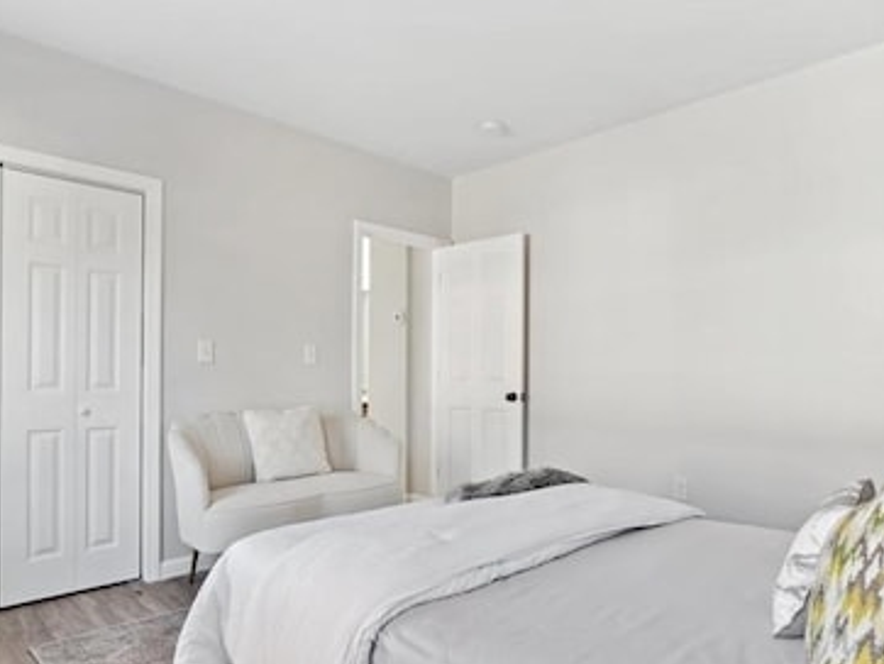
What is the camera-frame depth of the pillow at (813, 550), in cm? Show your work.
Opposite edges: (859, 480), (777, 637)
Actual size across the line of sight ≈ 34.0 cm
Size in pixels = √((859 - 777)² + (637 - 480)²) = 177 px
Focal length ≈ 670 px
Depth = focal length × actual size / size in pixels = 670 × 34.0 / 177 = 128.7 cm
